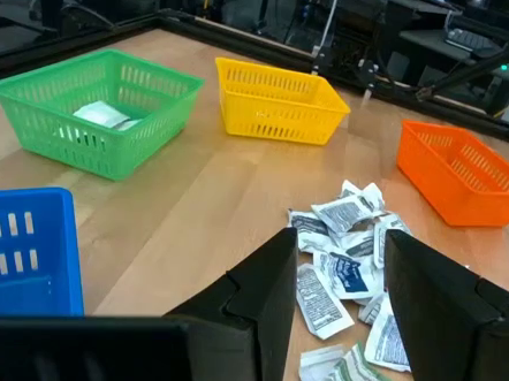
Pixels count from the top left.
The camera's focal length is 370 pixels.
### The blue bin located at (x=4, y=231) would fall on which page of a book spread, left or right, if the image is printed mirrored?
1. right
2. left
1

### If an object sitting exactly at the photo's centre swapped places with the green bin located at (x=108, y=76), which way would the green bin located at (x=108, y=76) move, left or right?
1. left
2. right
2

